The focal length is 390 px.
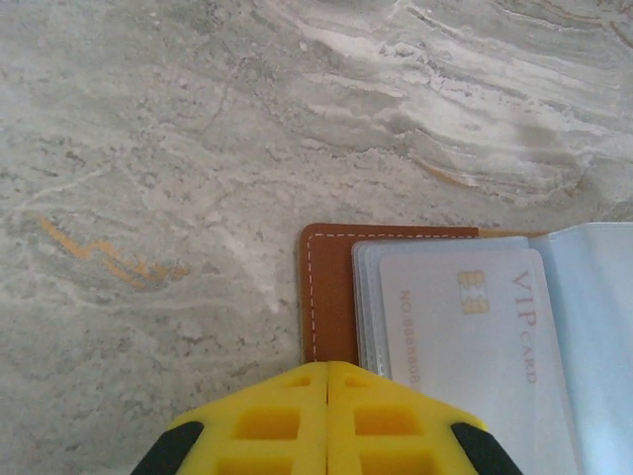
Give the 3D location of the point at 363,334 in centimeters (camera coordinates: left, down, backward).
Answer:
(-1.1, 2.4, -9.8)

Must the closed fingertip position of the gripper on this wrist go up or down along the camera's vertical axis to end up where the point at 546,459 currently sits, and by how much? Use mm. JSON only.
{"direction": "down", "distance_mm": 25}

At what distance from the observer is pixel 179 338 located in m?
0.089

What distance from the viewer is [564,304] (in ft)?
0.377

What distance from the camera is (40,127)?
0.284 ft

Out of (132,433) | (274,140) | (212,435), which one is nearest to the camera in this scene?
(212,435)

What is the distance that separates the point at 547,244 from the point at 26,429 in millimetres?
140

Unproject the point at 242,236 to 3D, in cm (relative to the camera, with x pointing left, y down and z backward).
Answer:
(2.0, -0.1, -9.9)

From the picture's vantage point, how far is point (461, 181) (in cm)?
12.7

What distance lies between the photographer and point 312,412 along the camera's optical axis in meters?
0.066

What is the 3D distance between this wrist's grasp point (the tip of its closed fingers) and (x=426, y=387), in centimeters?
2.5

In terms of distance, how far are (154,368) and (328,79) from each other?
0.299ft

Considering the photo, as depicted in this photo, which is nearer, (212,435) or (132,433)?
(212,435)

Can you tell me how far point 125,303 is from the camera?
3.41 inches

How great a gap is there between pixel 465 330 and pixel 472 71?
0.304 ft

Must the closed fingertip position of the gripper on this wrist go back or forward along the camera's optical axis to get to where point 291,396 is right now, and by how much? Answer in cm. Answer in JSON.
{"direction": "back", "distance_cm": 2.1}

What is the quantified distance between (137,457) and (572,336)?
0.119 metres

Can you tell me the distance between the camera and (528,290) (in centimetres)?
11.0

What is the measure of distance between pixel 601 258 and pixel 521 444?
6.0 cm

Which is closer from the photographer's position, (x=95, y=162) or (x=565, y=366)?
(x=95, y=162)

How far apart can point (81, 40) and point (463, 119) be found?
0.374ft

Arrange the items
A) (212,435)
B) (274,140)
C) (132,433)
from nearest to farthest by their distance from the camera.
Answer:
(212,435), (132,433), (274,140)

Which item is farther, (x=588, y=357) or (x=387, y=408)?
(x=588, y=357)

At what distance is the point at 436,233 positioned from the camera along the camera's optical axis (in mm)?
119

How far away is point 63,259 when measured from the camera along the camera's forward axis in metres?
0.084

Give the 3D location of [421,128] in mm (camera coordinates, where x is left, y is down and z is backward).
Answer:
(-32, -36, -125)

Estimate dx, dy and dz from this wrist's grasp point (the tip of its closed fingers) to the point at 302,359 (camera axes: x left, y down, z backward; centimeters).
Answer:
(0.6, -0.4, -0.6)
